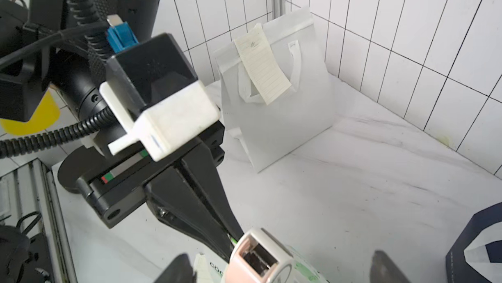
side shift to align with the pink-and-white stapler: left: 13 mm
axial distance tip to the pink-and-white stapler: 29 mm
